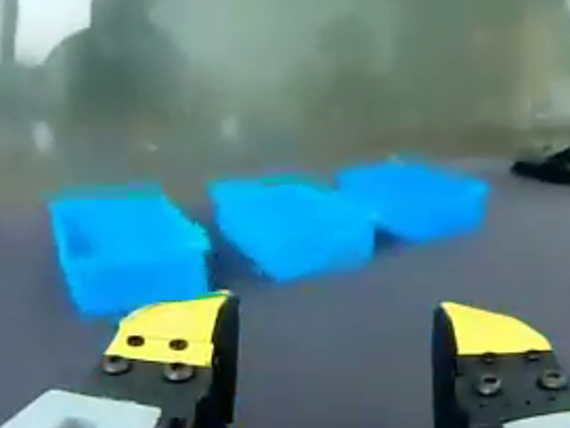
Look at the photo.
Tell me the depth offset from point <97, 51> to point <248, 57>. Use metres. Round it. 0.10 meters
How far is point <38, 173> from me, looking through this camera (metres)? Round it. 0.53 meters
Is point <401, 150> more in the foreground than point <162, 135>? Yes or no? no
